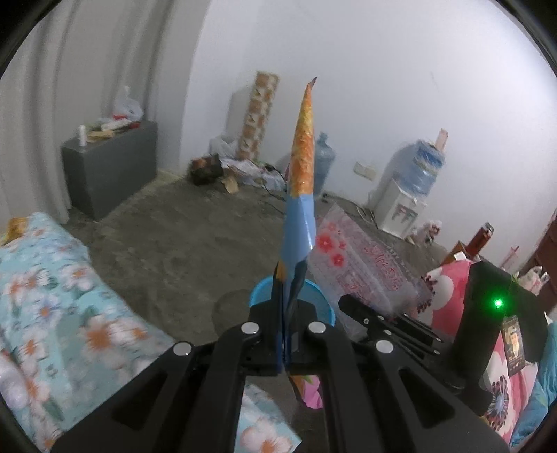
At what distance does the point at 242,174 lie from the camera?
4.544 feet

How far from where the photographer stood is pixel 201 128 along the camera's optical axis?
4.276ft

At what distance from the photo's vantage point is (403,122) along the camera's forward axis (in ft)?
3.988

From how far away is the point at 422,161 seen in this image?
115.1 cm

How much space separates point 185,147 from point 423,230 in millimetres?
1927

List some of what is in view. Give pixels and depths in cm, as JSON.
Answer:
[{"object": "chip bag", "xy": [301, 195], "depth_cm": 8.5}]

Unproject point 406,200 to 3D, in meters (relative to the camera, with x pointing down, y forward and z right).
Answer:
(-0.238, 1.319, 0.911)

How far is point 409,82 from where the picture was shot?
1.027 meters

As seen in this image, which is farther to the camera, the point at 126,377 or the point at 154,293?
the point at 154,293

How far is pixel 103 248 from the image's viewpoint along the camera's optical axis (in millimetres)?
732

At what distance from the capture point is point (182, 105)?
103.3 centimetres

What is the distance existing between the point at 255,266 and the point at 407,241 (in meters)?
1.281

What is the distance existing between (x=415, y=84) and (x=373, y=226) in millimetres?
1167

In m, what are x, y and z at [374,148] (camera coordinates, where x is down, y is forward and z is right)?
(-0.636, 1.400, 0.714)

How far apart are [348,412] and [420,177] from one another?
1576 millimetres

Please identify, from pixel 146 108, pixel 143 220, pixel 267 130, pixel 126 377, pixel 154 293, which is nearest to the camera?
pixel 126 377

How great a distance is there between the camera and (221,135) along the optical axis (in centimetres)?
155.0

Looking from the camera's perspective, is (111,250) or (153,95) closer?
(111,250)
